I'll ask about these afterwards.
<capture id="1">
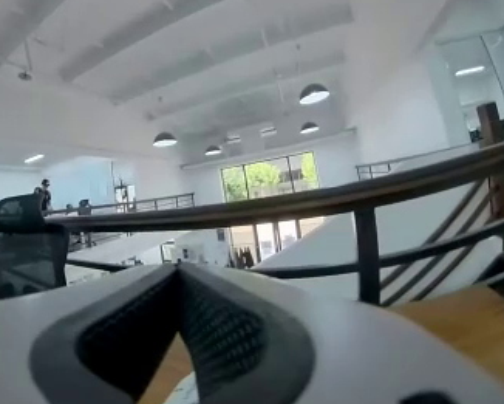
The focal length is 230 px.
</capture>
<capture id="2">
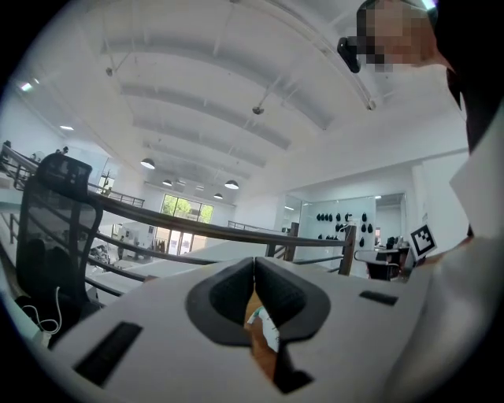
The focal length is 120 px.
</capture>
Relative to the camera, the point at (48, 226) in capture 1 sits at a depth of 0.7m.
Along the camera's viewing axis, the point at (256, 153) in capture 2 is 4.4m out.
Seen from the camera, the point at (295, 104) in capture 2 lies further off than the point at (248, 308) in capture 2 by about 1.7m.
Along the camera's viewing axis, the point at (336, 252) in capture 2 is 3.2m out.
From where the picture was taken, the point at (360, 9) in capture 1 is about 3.1m away.
